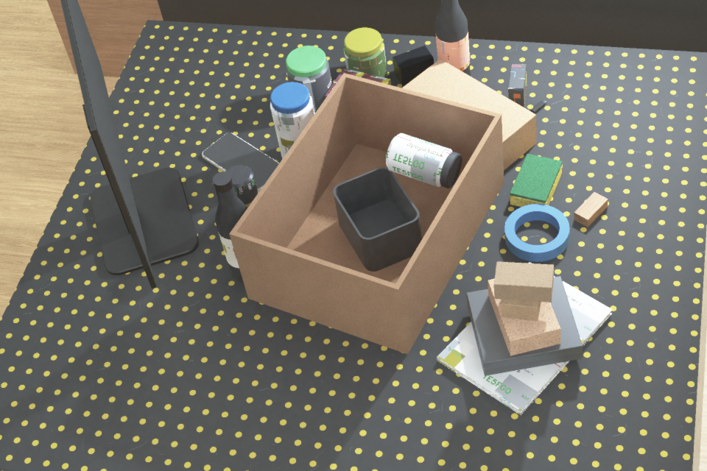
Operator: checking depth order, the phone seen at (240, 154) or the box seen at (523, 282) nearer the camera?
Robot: The box
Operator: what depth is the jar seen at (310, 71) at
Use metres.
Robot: 2.31m
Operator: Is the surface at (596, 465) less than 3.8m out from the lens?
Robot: Yes
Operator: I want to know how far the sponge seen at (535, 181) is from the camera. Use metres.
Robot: 2.17m
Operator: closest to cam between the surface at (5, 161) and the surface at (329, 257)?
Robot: The surface at (329, 257)
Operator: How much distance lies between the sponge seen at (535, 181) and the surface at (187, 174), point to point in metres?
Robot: 0.65m
